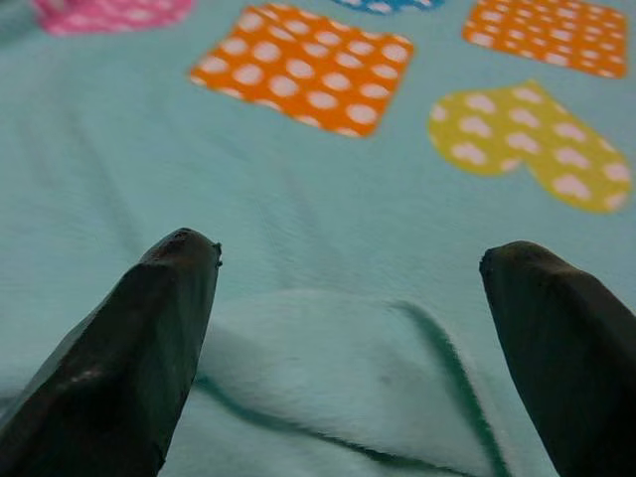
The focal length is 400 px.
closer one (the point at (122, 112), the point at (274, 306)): the point at (274, 306)
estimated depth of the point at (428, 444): 14.3 centimeters
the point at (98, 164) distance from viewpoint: 21.8 centimeters
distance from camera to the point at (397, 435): 14.3 centimeters
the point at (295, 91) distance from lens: 27.5 centimeters
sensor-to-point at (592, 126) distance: 28.5 centimeters
